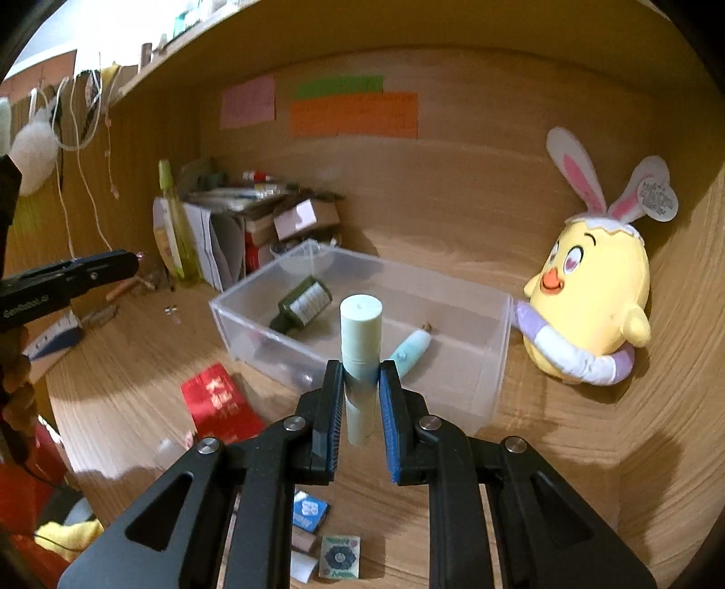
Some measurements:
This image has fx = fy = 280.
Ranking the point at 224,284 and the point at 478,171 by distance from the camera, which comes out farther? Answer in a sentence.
The point at 224,284 is farther.
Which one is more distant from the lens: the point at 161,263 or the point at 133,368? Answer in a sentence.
I'd go with the point at 161,263.
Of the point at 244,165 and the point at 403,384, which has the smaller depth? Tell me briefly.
The point at 403,384, it seems.
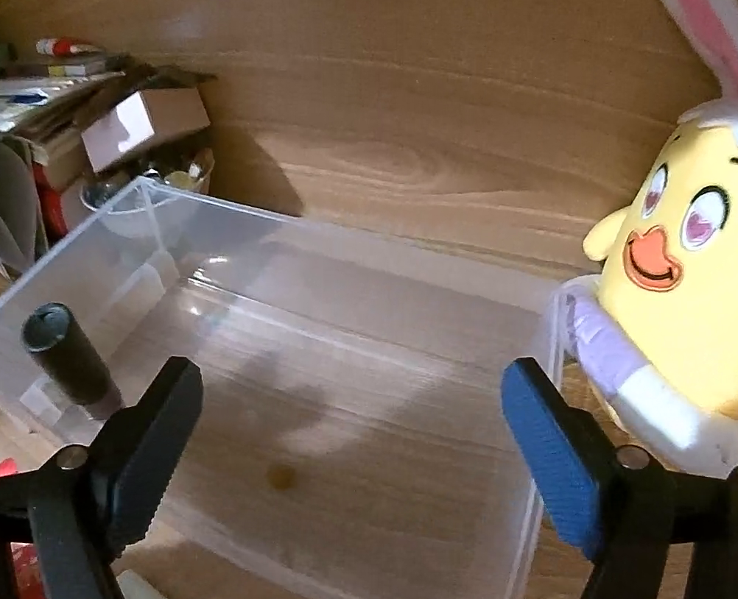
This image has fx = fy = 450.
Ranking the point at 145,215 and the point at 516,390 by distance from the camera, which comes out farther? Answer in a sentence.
The point at 145,215 is farther.
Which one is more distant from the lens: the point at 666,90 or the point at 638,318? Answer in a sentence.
I'd go with the point at 666,90.
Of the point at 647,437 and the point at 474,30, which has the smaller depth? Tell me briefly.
The point at 647,437, it seems.
